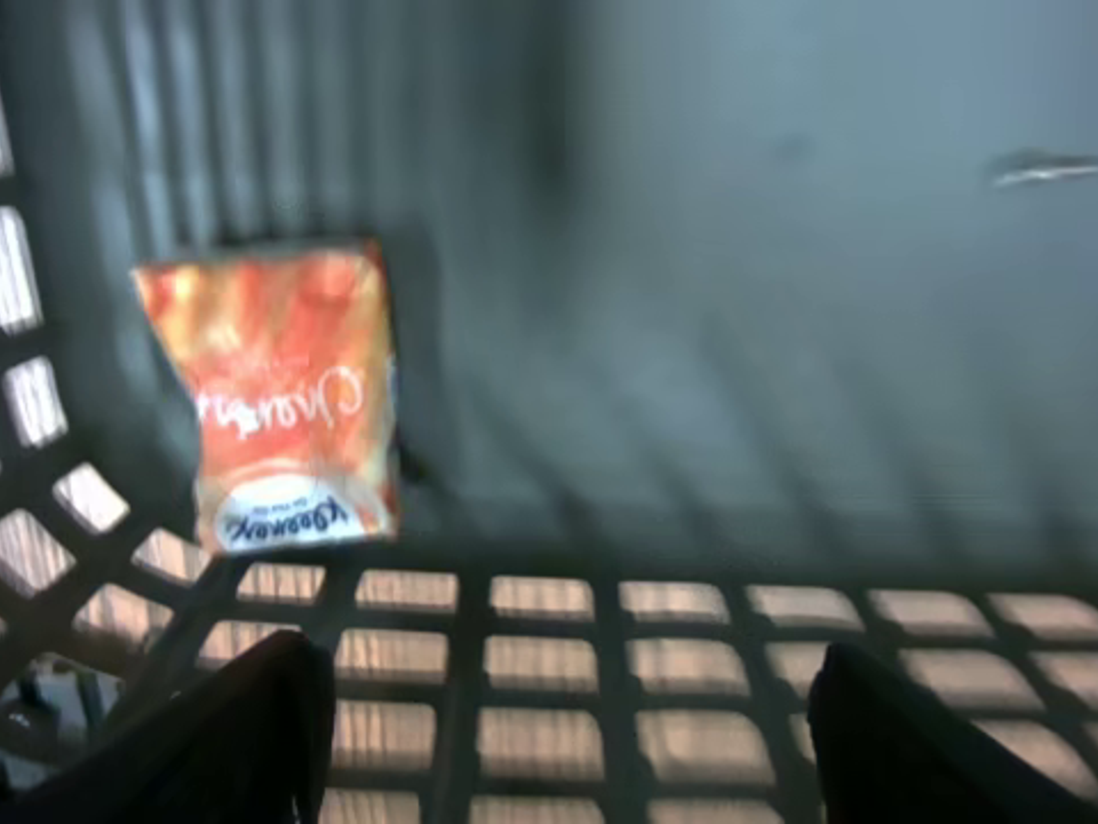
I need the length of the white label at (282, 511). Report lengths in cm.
~3.4 cm

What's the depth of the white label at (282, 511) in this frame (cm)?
~19.5 cm

